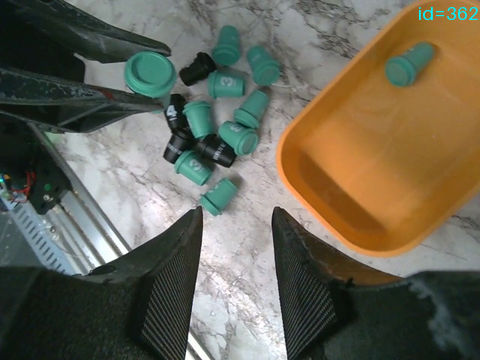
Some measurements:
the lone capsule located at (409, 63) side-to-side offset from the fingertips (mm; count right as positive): 179
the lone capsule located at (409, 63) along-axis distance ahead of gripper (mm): 206
